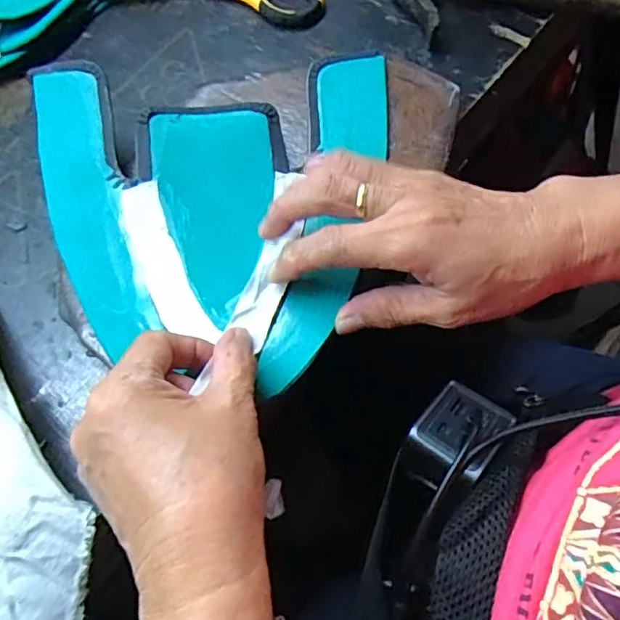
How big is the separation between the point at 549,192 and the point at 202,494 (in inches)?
8.63

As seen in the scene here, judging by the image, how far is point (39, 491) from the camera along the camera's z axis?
0.900ft

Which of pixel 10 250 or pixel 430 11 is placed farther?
pixel 430 11

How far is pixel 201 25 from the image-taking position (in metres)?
0.432

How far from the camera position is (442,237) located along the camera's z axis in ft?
0.848

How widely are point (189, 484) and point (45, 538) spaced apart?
0.365 ft

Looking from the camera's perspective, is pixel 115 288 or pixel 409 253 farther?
pixel 115 288

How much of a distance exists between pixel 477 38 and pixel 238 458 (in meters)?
0.353

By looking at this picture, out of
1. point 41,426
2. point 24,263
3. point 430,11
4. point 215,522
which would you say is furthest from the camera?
point 430,11

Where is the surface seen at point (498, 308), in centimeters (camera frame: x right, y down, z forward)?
(9.2, -0.1, 27.7)

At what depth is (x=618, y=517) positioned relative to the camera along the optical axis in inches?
8.19

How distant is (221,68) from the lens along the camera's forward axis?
413 millimetres

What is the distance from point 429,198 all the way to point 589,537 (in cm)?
16.0

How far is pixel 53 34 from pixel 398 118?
27.5 cm

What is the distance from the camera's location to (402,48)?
0.414m

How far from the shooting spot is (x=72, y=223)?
333 mm

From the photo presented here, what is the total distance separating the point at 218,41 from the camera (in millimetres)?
425

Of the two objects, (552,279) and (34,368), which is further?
(34,368)

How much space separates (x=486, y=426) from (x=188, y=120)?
25.2 cm

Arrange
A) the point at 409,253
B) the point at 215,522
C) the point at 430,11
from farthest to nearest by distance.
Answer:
the point at 430,11 → the point at 409,253 → the point at 215,522

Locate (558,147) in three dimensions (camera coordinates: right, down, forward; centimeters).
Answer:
(31.5, -20.7, 72.0)

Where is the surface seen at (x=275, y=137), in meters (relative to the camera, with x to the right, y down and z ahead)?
(-0.021, -0.106, 0.349)

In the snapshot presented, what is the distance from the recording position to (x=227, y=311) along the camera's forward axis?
0.307 metres
